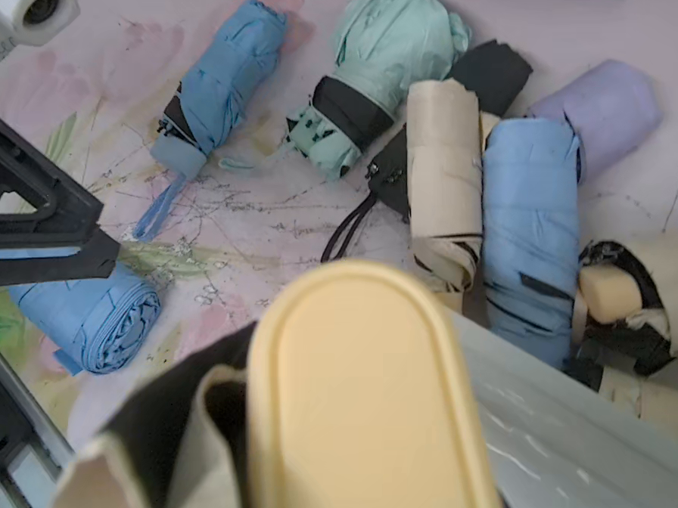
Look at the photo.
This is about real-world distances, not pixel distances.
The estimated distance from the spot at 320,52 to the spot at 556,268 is 0.303 m.
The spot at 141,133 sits 0.506 m from the camera.
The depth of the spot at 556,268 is 0.332 m.
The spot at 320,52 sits 0.495 m from the camera.
